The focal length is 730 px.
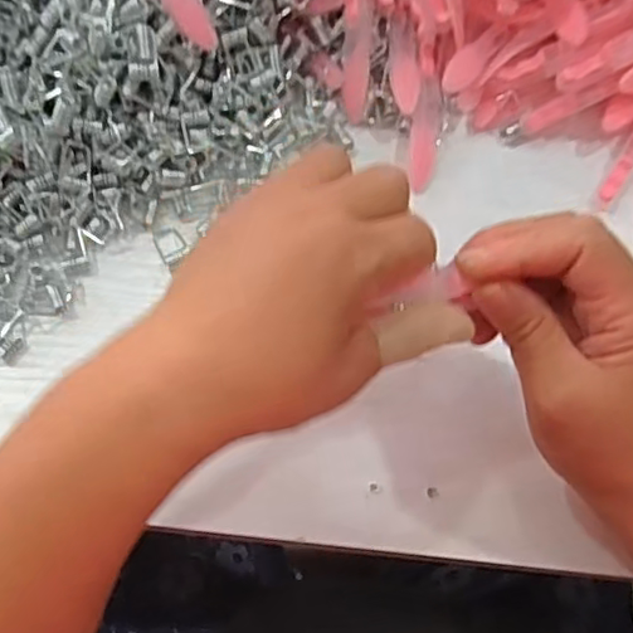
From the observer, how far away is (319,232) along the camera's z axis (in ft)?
0.816

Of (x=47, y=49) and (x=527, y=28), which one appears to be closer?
(x=47, y=49)

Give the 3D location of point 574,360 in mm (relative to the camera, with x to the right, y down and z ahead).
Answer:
(93, 17, 271)

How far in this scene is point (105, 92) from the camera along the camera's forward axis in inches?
14.26

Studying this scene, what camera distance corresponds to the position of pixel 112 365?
0.784 feet

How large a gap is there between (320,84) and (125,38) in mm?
102

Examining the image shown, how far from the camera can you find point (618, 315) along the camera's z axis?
0.266 metres

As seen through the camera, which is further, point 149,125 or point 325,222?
point 149,125

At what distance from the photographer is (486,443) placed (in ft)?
1.126

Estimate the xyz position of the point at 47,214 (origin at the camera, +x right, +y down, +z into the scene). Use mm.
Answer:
(-133, -48, 365)

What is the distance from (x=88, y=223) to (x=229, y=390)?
17.2 cm

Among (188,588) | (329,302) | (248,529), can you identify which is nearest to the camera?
(329,302)

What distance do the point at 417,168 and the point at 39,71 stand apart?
0.188 m

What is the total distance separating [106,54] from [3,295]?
0.122m

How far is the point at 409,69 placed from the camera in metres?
0.396

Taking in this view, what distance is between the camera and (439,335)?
27.7 cm

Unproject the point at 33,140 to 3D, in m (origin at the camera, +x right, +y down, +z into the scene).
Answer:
(-0.135, -0.081, 0.358)

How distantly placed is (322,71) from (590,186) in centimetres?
15.0

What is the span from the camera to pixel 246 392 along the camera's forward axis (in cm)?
23.9

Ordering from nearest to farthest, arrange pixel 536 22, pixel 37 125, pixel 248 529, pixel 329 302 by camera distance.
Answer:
pixel 329 302, pixel 248 529, pixel 37 125, pixel 536 22

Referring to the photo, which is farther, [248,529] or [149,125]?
[149,125]

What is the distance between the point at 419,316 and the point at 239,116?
17.1cm

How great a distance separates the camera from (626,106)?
0.402 meters
